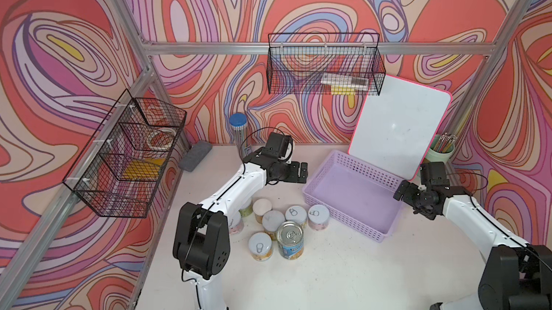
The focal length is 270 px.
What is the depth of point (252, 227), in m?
0.967
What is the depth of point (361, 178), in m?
1.091
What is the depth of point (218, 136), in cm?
123.1
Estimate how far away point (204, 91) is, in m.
1.055
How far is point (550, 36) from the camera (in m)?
0.726
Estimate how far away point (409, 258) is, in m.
0.910
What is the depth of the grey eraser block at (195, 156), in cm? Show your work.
Opposite edges: (182, 169), (208, 143)
Actual size ≈ 15.8 cm
Apparent size = √((208 − 182)² + (169 − 143)²) = 37 px
Distance from the camera = focal length × actual size ÷ apparent size = 270 × 15.8 ÷ 37 = 115.3 cm
